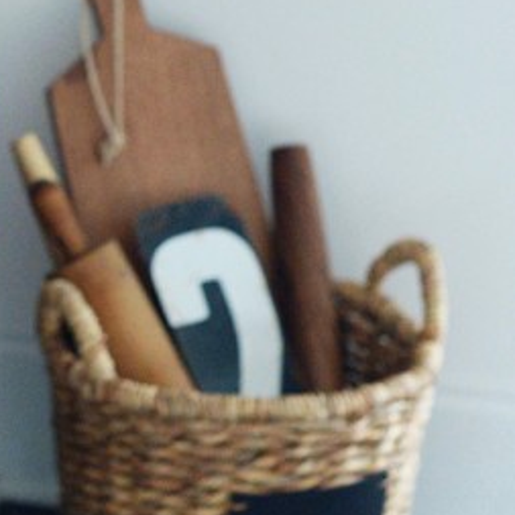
Based on this photo, what's the distance between the rolling pin at (x=100, y=277) and the woven seagrass basket at (x=245, y=503)? Answer: 0.22 meters
